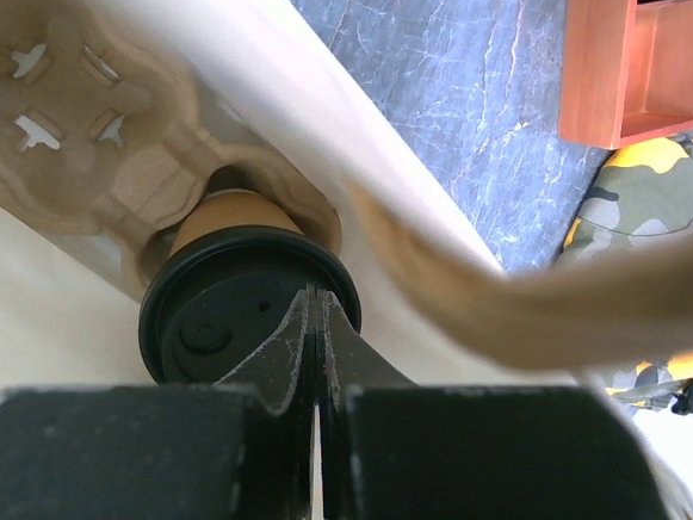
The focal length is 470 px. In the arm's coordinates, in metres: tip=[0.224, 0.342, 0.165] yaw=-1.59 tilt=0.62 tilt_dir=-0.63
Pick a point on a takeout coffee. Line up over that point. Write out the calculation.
Takeout coffee: at (223, 305)
Going straight down, the gripper lands at: (274, 249)
Gap right in the picture: about -0.023 m
Gap up in the picture: about -0.017 m
Picture right, in the arm's axes = (cos(yaw), sin(yaw)) = (cos(-1.59), sin(-1.59)) = (-0.019, -1.000)
Picture up, in the arm's axes = (-sin(yaw), cos(yaw)) = (1.000, -0.019)
Move = gap right * picture right + gap up * picture up = -0.023 * (-0.019, -1.000) + (-0.017) * (1.000, -0.019) = (-0.017, 0.023) m
Target = tip + move = (0.224, 0.342) + (-0.017, 0.023) = (0.207, 0.365) m
Length of the move = sqrt((-0.017)^2 + 0.023^2) = 0.029 m
Lined up already (within 0.02 m)? 0.029 >= 0.02, so no
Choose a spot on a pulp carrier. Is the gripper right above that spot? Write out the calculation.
Pulp carrier: at (74, 103)
Going straight down, the gripper lands at: (274, 249)
Gap right in the picture: about -0.072 m
Gap up in the picture: about 0.051 m
Picture right, in the arm's axes = (cos(yaw), sin(yaw)) = (cos(-1.59), sin(-1.59)) = (-0.019, -1.000)
Picture up, in the arm's axes = (-sin(yaw), cos(yaw)) = (1.000, -0.019)
Move = gap right * picture right + gap up * picture up = -0.072 * (-0.019, -1.000) + 0.051 * (1.000, -0.019) = (0.052, 0.071) m
Target = tip + move = (0.224, 0.342) + (0.052, 0.071) = (0.276, 0.413) m
Length of the move = sqrt(0.052^2 + 0.071^2) = 0.088 m
Lined up (within 0.02 m)? 0.088 >= 0.02, so no
